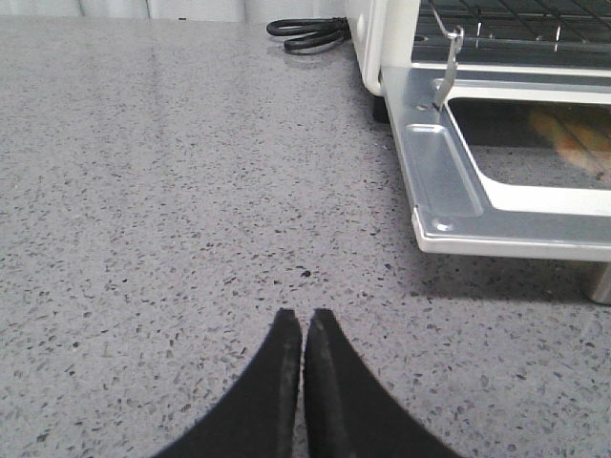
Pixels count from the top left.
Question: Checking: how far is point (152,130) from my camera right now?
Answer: About 0.306 m.

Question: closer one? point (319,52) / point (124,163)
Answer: Point (124,163).

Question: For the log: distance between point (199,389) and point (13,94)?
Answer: About 0.303 m.

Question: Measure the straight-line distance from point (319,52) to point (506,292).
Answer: About 0.328 m.

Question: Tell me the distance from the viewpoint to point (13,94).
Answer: About 0.349 m.

